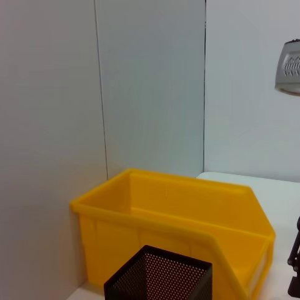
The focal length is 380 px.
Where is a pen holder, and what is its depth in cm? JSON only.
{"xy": [158, 277], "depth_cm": 38.0}
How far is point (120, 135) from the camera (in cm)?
54.9
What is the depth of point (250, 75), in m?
0.81
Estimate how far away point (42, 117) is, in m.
0.41
